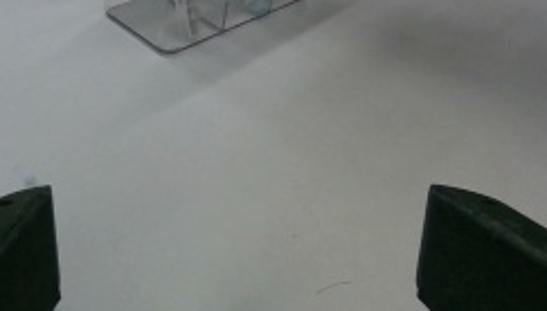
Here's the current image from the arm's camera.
Camera-to-pixel (82, 161) range, in cm? Roughly is fine.
20
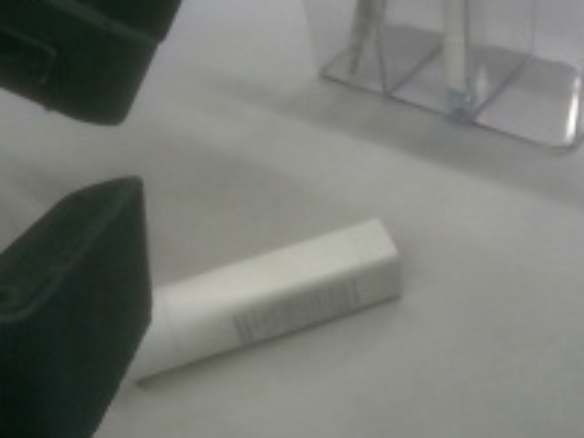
Camera-to-pixel (389, 430) range, in cm? Roughly is fine.
17
